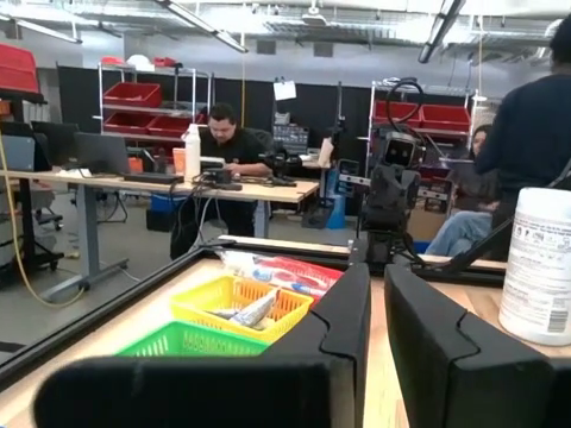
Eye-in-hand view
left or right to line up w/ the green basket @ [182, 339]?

left

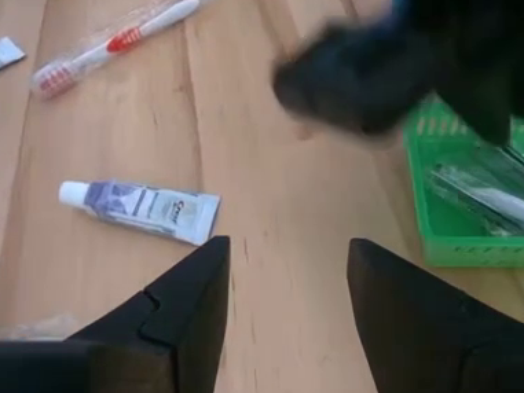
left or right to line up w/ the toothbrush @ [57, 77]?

left

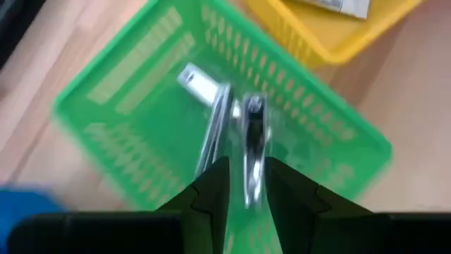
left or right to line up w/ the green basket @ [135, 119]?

left

